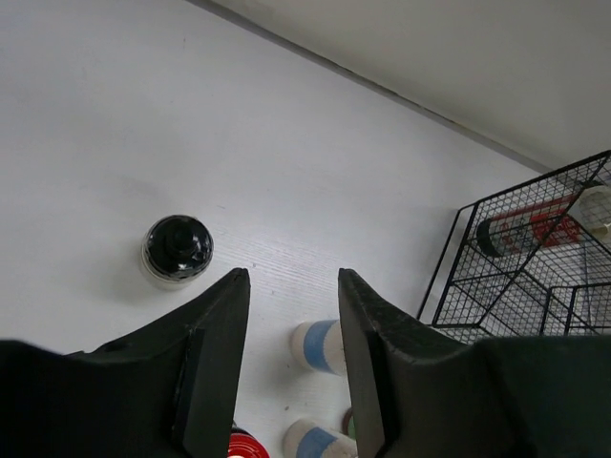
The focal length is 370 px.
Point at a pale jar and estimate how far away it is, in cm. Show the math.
Position in the image: (177, 250)
Edges: (152, 228), (199, 275)
Size in pixels = sqrt((199 - 152)**2 + (275 - 228)**2) = 66 px
Actual size ~ 5.7 cm
Depth = focal length * actual size / size in pixels = 370 * 5.7 / 66 = 32.0 cm
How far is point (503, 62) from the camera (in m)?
0.548
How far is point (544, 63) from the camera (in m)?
0.538
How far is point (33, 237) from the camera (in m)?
0.374
